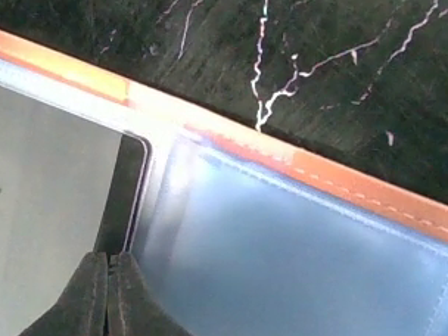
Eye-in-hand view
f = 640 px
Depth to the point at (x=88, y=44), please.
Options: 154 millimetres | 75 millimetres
154 millimetres

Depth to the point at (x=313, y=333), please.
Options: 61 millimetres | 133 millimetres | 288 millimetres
133 millimetres

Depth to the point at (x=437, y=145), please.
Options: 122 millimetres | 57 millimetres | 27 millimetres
122 millimetres

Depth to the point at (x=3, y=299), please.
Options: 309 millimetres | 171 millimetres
171 millimetres

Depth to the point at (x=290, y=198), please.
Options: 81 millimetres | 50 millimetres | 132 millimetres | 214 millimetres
132 millimetres

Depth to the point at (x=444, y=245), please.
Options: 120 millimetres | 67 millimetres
120 millimetres

